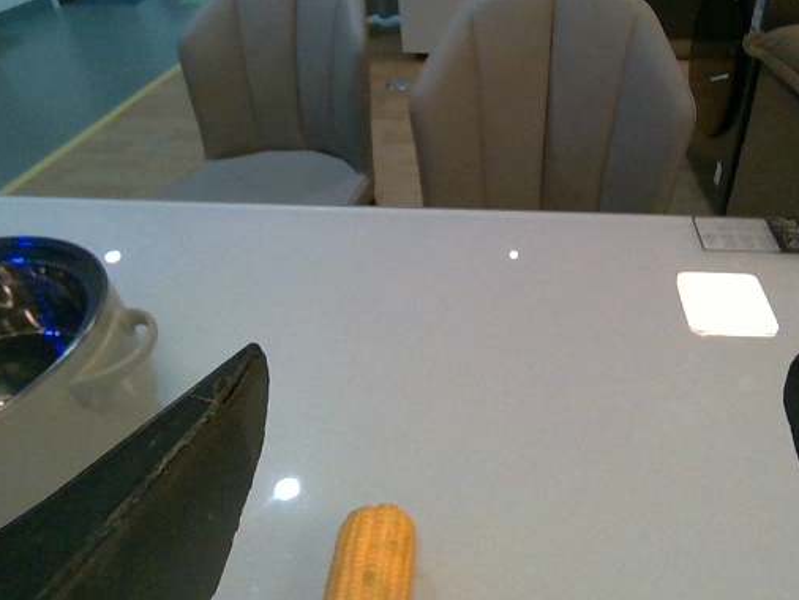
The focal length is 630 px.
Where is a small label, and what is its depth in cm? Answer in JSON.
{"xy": [757, 236], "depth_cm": 77.6}
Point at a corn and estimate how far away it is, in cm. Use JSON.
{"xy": [373, 555], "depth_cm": 37.7}
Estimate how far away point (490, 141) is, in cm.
105.4
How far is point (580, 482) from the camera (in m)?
0.486
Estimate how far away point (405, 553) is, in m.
0.387
